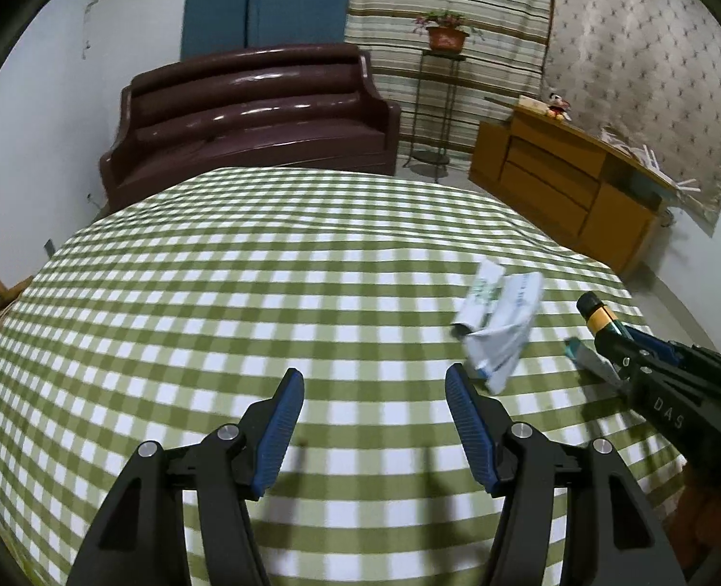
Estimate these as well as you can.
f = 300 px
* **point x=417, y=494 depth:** 122 millimeters
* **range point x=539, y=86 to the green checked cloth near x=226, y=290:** 2602 millimeters
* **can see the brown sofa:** Yes
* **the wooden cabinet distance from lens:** 1293 millimeters
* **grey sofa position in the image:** Grey sofa not visible
